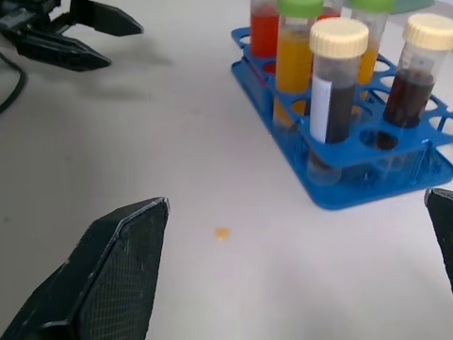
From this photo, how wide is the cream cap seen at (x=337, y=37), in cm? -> Around 3.2cm.
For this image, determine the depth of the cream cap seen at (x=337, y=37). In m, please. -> Around 0.206m.
